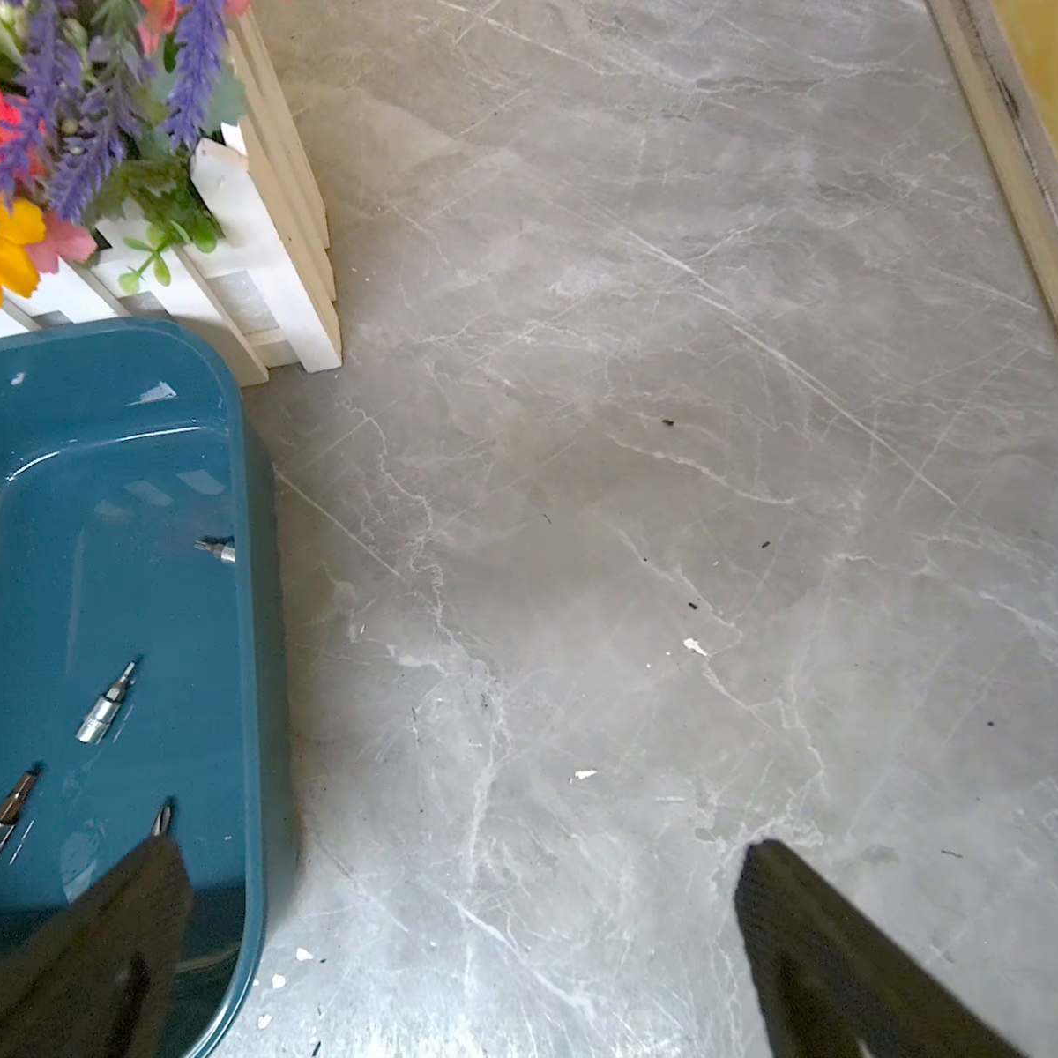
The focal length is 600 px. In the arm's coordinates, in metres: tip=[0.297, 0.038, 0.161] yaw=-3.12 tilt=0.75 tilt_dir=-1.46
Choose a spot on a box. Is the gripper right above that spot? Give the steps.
Box: at (258, 641)
Where the gripper would land: (484, 778)
Error right in the picture: about -0.075 m
Error up in the picture: about 0.045 m
Picture right, in the arm's axes = (cos(yaw), sin(yaw)) = (cos(-3.12), sin(-3.12)) = (-1.000, -0.022)
Picture up, in the arm's axes = (-sin(yaw), cos(yaw)) = (0.022, -1.000)
Move = error right * picture right + error up * picture up = -0.075 * (-1.000, -0.022) + 0.045 * (0.022, -1.000) = (0.076, -0.043) m
New position = tip + move = (0.297, 0.038) + (0.076, -0.043) = (0.373, -0.005) m
Length of the move = sqrt(0.076^2 + (-0.043)^2) = 0.087 m
Lined up (within 0.02 m)? 0.087 >= 0.02, so no
